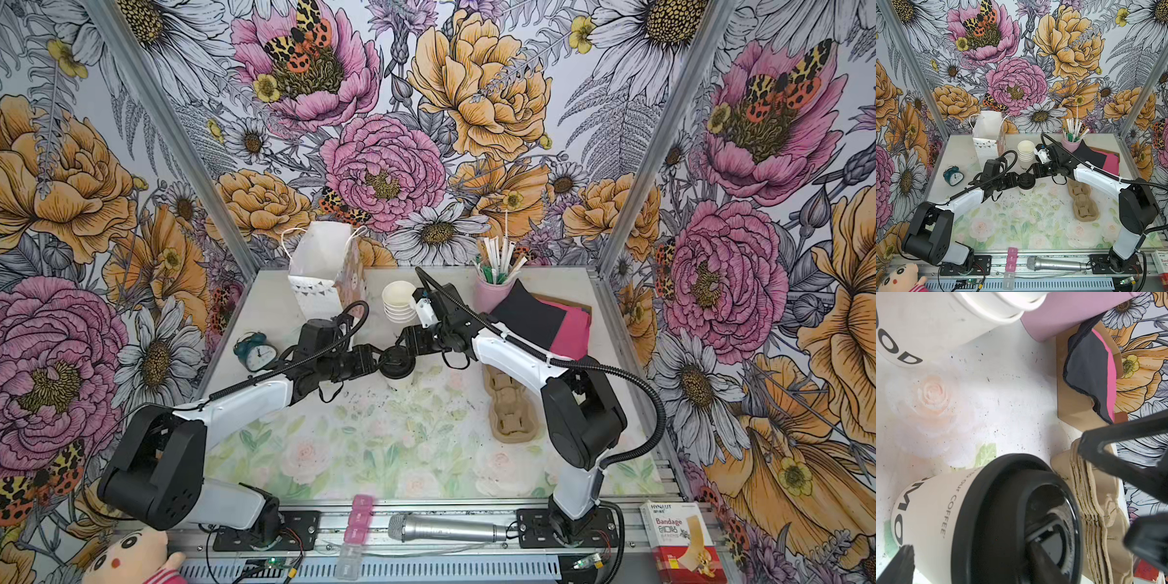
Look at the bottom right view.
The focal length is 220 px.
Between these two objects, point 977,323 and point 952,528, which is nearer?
point 952,528

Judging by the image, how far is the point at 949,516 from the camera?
0.355 ft

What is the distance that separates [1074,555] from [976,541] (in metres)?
0.061

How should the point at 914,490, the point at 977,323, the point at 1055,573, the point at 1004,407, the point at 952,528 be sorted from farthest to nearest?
the point at 1004,407, the point at 914,490, the point at 977,323, the point at 952,528, the point at 1055,573

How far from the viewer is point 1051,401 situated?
0.398m

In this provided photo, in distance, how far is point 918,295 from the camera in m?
0.118

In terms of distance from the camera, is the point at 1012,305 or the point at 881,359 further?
the point at 881,359

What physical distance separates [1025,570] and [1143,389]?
0.727 m

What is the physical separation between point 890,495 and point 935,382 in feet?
0.367

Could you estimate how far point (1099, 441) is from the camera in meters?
0.160

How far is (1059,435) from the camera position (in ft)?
1.346

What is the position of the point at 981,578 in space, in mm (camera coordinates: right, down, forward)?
(-19, 58, 96)

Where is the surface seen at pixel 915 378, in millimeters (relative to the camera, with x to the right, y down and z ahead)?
(-102, -54, 193)

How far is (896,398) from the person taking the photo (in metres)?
0.175

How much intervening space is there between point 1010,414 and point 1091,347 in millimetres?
240

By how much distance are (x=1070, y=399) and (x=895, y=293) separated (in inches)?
12.70

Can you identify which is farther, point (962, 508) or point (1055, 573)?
point (962, 508)

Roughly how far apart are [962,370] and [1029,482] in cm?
17.7

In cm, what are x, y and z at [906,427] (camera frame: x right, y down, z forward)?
(-10.5, -0.9, 17.9)

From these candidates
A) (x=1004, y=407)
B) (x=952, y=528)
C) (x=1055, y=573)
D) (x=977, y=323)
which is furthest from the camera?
(x=1004, y=407)

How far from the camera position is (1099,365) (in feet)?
1.545

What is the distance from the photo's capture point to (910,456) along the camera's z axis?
0.591ft

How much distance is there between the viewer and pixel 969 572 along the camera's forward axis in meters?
0.093
